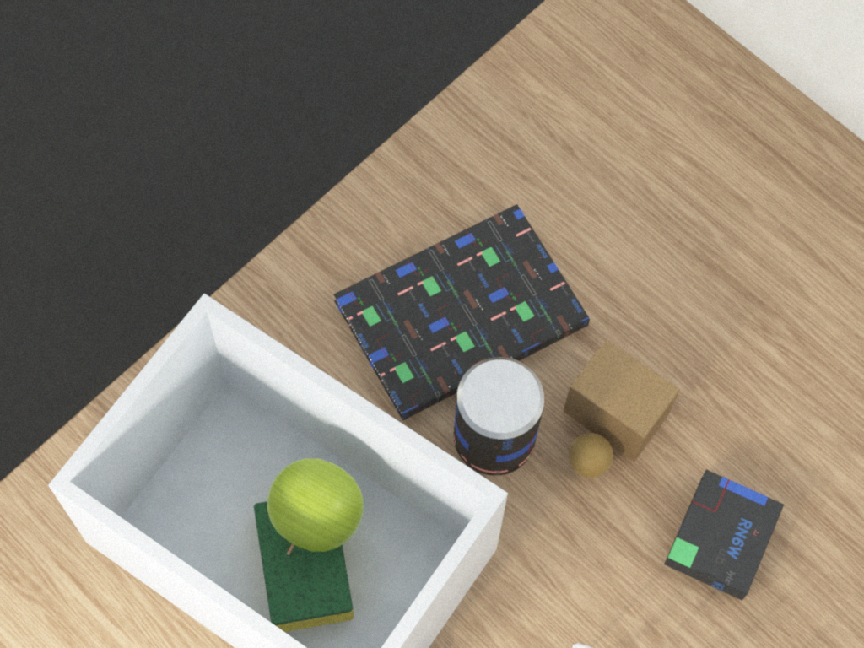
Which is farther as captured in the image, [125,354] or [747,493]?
[125,354]

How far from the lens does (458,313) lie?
5.019 ft

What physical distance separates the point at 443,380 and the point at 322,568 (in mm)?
210

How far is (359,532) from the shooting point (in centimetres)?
146.2

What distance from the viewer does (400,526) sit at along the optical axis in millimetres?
1465

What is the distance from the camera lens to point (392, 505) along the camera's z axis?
147.2 cm

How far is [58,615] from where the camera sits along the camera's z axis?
4.698 ft

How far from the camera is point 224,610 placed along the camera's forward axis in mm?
1270

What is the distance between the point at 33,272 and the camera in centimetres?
224.9

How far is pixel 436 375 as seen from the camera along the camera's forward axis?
1.506 meters

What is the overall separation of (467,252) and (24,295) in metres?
0.898

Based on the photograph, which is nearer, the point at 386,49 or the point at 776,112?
the point at 776,112

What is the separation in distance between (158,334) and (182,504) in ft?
2.547

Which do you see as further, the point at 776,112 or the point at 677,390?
the point at 776,112

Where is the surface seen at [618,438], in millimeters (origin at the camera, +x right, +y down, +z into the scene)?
(166, 102, 1473)

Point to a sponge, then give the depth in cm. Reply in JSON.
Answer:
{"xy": [301, 580], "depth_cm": 140.5}

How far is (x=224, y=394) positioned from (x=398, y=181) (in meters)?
0.271

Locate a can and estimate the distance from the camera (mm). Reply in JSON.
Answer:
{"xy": [498, 415], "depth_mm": 1392}

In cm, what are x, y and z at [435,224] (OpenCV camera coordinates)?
(0.4, -9.5, 158.3)
